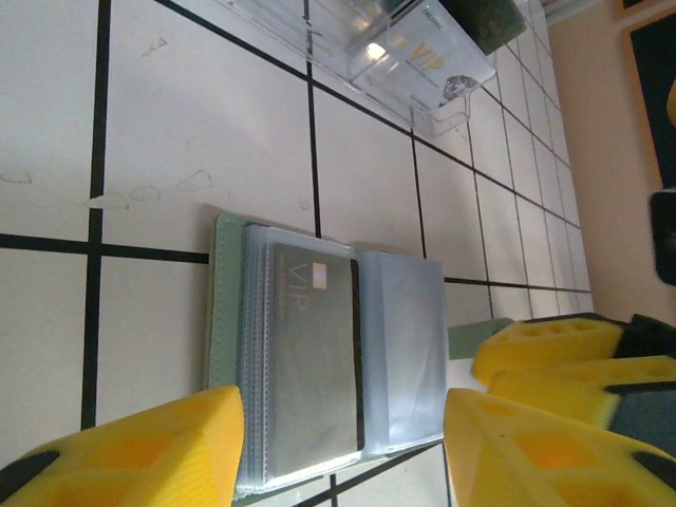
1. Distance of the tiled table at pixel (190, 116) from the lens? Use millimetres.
161 mm
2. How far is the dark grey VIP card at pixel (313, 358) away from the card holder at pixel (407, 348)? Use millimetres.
71 mm
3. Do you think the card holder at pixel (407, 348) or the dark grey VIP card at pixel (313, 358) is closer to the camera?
the dark grey VIP card
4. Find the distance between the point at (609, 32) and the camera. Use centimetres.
69.7 cm
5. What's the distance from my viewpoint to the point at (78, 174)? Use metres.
0.128 m
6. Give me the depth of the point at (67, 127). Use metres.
0.128 m
